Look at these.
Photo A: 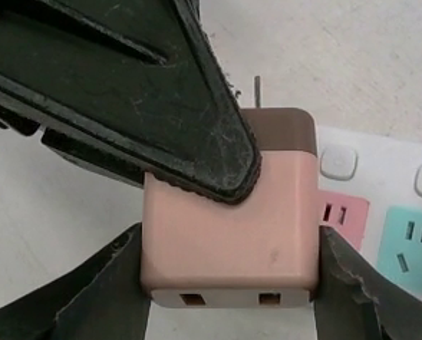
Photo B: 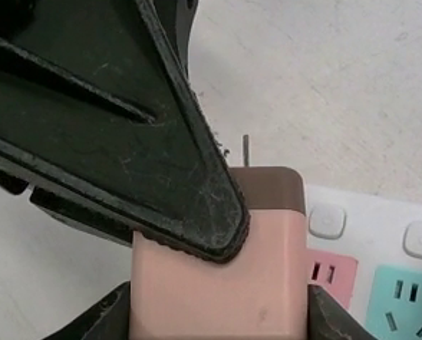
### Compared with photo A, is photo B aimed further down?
no

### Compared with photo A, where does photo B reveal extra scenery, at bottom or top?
top

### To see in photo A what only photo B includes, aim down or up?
up

